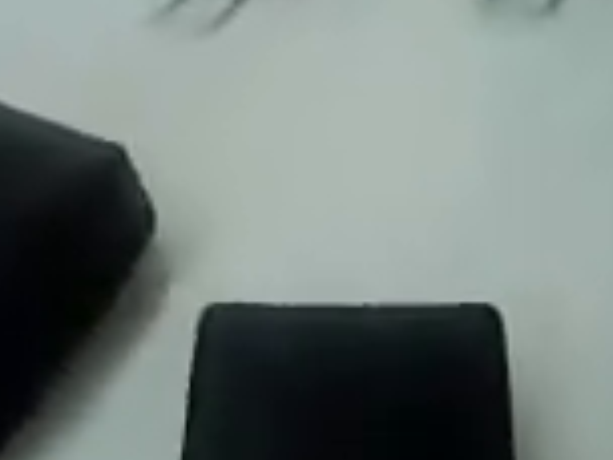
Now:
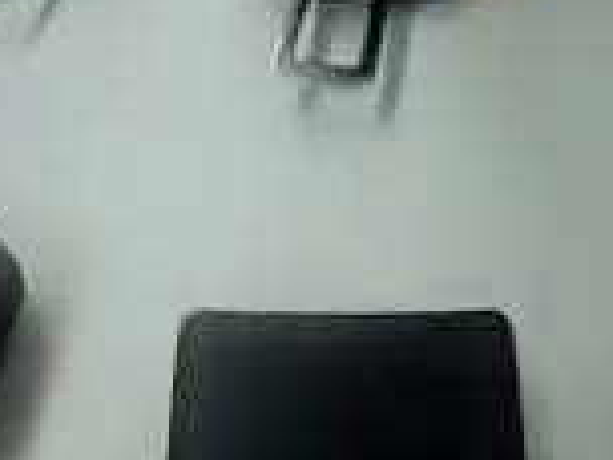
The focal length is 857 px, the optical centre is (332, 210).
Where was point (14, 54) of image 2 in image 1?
[195, 37]
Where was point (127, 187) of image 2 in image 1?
[265, 167]
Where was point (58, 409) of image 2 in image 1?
[158, 337]
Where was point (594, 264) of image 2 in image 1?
out of view
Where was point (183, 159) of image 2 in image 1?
[320, 152]
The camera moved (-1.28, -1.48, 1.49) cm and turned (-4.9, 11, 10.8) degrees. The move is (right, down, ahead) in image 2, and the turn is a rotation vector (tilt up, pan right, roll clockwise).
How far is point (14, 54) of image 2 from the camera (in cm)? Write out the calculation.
Match in image 1: (195, 37)
Lens distortion: too large to triangulate
Estimated depth ≈ 19.0 cm
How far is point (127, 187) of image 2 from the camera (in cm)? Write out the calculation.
Match in image 1: (265, 167)
Lens distortion: small
With the camera's turn undone = (265, 167) rotated by (4.9, -11, -10.8) degrees = (80, 120)
Shift in y = 120 − 187 = -67 px
Pixels from centre = 120 − 210 = -90 px
Depth = (focal length × move down − pixels from centre × move ahead) / shift = (857 × (-1.48) − (-90) × 1.49) / (-67) = (-1268.36 − (-134.1)) / (-67) = -1134.26 / (-67) = 16.9 cm
